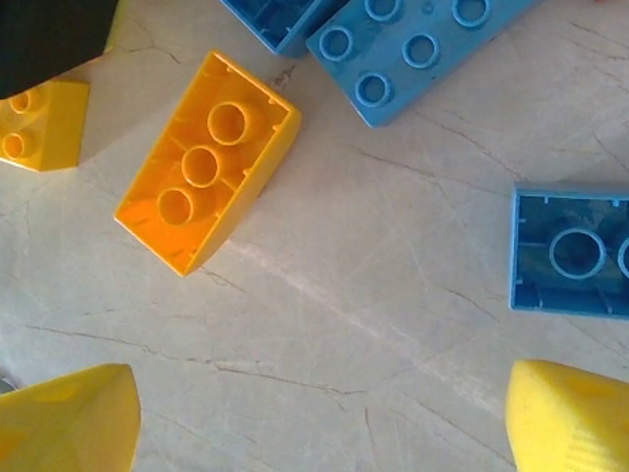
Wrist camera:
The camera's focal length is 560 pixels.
(1) The yellow brick seen at (x=29, y=130) never gets reached by a sideways scan starting at the image centre if the scan goes which way, right or left?
Solution: right
(2) If the yellow brick seen at (x=29, y=130) must end up exactly halfway across the photo, which way does it travel, left or right?
Solution: right
